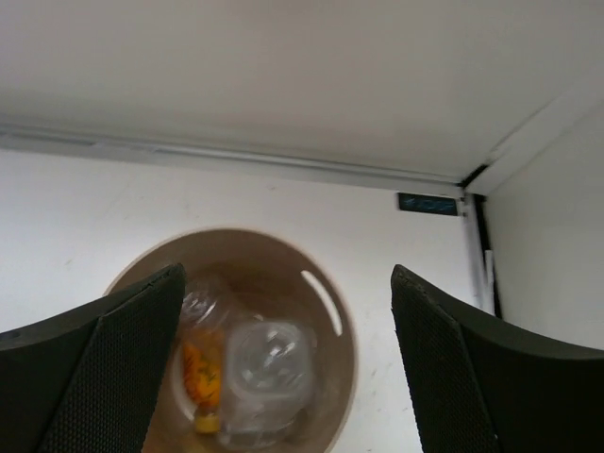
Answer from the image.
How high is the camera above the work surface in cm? 51.8 cm.
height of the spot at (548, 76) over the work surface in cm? 23.5 cm.
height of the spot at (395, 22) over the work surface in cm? 26.7 cm.
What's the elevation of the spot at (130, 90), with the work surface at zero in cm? 10.9 cm.
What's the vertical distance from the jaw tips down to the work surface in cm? 37.5 cm.
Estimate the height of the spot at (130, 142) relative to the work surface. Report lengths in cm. 0.0 cm.
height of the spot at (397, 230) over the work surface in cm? 0.0 cm.
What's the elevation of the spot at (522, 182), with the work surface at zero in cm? 6.3 cm.
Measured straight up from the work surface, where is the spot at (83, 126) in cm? 1.9 cm.
